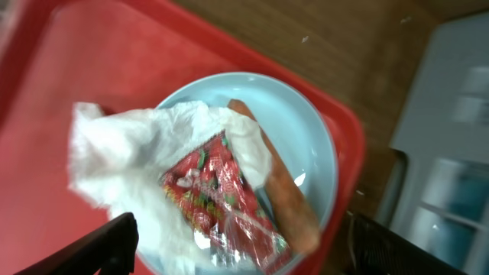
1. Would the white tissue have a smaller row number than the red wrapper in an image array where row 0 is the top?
yes
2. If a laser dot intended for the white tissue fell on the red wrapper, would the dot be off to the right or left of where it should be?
right
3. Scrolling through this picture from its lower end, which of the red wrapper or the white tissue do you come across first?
the red wrapper
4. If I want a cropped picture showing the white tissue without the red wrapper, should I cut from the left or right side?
right
